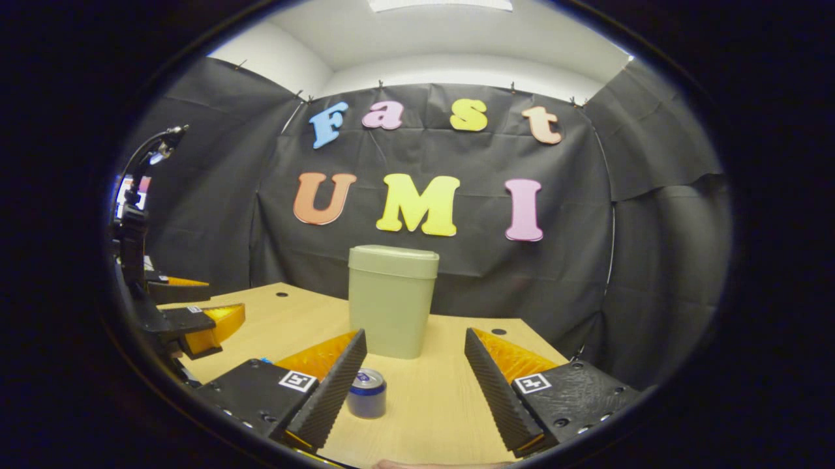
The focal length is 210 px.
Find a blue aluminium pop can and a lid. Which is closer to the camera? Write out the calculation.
Blue aluminium pop can: pixel (366, 395), depth: about 19.1 cm
Lid: pixel (372, 258), depth: about 43.5 cm
Comparison: 19.1 < 43.5
Closer to the camera: blue aluminium pop can
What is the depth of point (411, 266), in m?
0.431
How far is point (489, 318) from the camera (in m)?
0.783
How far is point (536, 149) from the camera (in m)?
0.794
